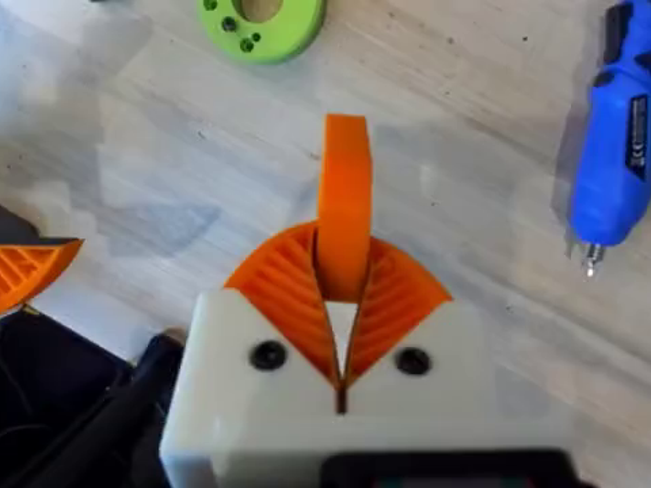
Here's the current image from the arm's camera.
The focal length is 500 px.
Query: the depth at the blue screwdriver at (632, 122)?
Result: 303 mm
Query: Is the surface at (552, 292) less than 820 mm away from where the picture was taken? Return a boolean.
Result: true
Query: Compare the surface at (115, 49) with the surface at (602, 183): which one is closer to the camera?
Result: the surface at (602, 183)
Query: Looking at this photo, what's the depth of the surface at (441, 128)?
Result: 359 mm
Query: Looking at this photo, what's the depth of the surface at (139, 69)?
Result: 381 mm
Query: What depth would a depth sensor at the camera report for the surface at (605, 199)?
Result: 314 mm
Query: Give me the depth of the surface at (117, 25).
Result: 376 mm
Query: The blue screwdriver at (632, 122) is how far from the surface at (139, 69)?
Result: 346 mm
